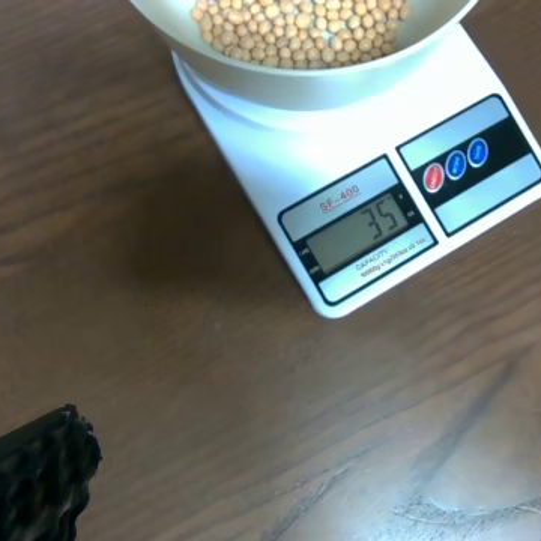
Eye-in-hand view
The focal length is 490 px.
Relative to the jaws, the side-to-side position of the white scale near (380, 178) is 28 mm to the right.
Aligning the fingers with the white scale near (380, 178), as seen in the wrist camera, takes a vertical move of 3 mm up.
